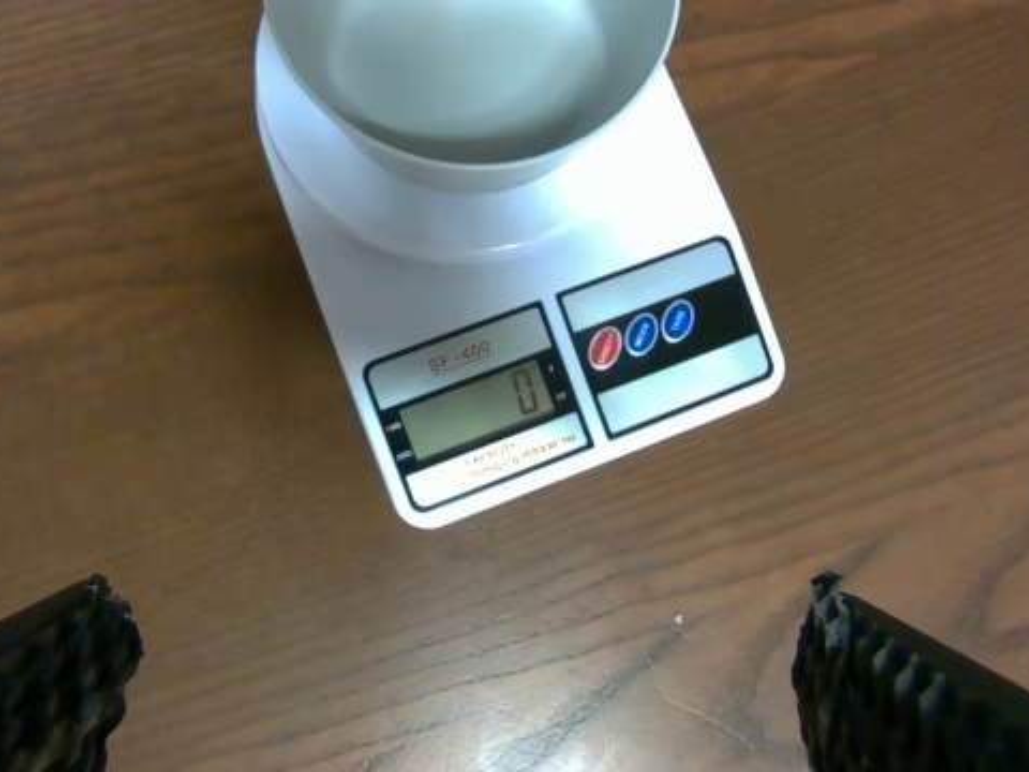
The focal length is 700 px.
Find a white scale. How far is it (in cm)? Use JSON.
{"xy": [547, 320], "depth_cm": 24.7}
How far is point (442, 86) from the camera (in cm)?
23.7
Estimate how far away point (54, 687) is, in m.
0.079
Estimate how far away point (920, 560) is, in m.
0.261
